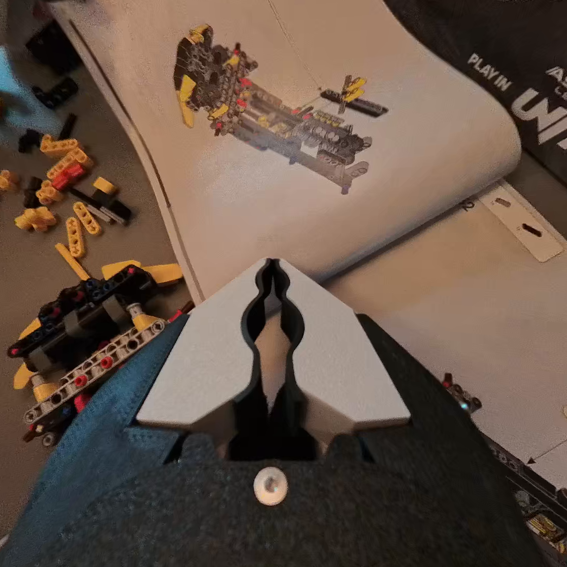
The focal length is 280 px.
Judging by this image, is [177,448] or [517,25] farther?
[517,25]

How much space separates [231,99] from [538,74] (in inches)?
6.81

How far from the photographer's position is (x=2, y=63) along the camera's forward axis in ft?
0.850

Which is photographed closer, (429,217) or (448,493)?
(448,493)

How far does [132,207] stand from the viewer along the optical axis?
0.660 feet

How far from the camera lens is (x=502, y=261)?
158 millimetres

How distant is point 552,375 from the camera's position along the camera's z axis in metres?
0.142

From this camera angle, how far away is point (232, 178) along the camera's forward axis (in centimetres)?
18.5

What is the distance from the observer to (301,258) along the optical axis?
15.8cm

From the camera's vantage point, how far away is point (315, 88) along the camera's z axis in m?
0.189

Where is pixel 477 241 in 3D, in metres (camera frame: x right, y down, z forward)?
(0.108, -0.023, 0.162)

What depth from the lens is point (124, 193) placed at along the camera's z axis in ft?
0.673

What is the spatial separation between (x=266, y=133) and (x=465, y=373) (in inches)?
7.19

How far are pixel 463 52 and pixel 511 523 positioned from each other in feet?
0.750

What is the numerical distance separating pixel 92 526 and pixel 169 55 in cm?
25.4

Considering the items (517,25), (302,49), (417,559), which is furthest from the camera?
(302,49)

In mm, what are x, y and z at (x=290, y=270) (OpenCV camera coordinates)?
(3, -5, 121)

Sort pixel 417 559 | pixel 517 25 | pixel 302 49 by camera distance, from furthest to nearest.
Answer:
1. pixel 302 49
2. pixel 517 25
3. pixel 417 559

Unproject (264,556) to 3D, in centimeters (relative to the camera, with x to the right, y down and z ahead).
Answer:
(-0.3, 4.0, 4.1)

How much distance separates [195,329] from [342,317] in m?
0.048

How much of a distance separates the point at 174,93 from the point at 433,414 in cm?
24.1

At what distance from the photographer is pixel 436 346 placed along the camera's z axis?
5.93 inches
